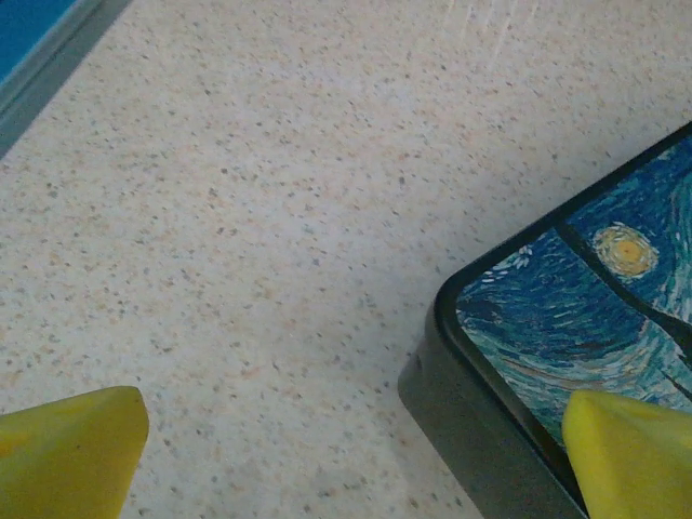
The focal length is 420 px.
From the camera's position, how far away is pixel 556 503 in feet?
0.336

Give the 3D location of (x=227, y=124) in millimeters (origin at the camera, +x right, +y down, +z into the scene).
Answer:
(-71, -81, 253)

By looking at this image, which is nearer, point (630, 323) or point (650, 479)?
point (650, 479)

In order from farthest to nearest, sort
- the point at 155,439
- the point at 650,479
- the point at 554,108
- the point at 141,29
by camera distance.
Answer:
1. the point at 141,29
2. the point at 554,108
3. the point at 155,439
4. the point at 650,479

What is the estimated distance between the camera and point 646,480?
0.225ft

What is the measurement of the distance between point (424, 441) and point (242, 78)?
24.0 centimetres

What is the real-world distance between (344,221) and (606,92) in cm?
20.6

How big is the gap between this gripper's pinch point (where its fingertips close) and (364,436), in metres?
0.087

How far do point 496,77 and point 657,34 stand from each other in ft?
0.471

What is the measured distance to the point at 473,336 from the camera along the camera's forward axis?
0.111 meters

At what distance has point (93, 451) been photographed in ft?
0.252

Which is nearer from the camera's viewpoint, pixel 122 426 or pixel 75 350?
pixel 122 426

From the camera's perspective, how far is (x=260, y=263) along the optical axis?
20.8cm

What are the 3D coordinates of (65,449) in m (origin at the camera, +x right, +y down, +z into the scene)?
(-0.047, 0.032, 0.070)

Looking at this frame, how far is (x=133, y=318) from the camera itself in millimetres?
192

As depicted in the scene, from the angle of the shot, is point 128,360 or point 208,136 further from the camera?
point 208,136

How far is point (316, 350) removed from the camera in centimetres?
18.7

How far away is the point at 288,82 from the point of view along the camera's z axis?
0.273 meters

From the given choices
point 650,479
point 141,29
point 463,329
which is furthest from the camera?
point 141,29

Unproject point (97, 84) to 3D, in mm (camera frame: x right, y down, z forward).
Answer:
(-159, -112, 267)

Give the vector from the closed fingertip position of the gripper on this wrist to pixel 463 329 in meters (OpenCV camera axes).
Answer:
(0.030, -0.016, 0.018)

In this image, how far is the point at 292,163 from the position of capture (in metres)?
0.240

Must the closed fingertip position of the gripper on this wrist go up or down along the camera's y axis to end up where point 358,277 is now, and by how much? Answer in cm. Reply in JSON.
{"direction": "up", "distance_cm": 2.5}

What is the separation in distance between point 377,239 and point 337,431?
0.095 metres

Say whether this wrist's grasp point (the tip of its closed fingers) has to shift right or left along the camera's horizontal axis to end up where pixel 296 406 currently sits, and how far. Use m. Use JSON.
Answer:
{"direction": "left", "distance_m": 0.022}

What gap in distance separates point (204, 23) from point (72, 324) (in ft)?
0.759

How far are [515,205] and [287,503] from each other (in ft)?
0.598
